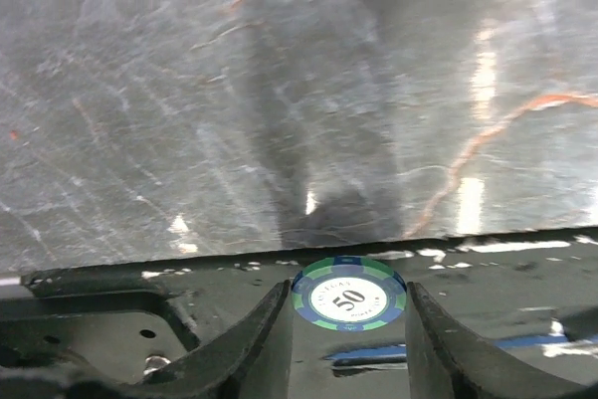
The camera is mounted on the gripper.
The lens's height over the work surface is 107 mm.
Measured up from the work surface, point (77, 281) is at 0 mm.
